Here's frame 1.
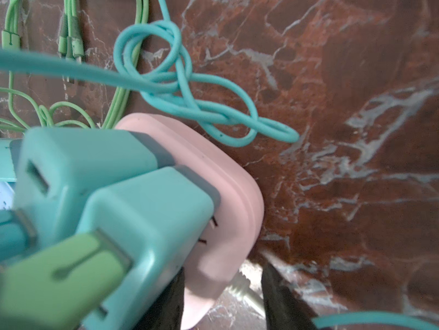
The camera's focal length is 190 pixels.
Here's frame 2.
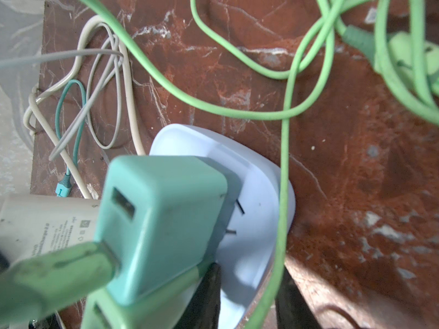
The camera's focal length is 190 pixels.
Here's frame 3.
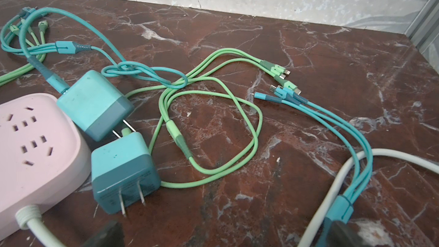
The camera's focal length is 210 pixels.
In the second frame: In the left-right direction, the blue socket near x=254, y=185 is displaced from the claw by 0.2 in to the right.
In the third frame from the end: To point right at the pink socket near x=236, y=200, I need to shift 0.3 in to the right and 1.5 in up.
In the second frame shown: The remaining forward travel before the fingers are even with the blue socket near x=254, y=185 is 0.4 in.
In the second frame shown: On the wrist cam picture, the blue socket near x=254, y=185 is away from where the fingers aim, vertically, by 1.7 in up.
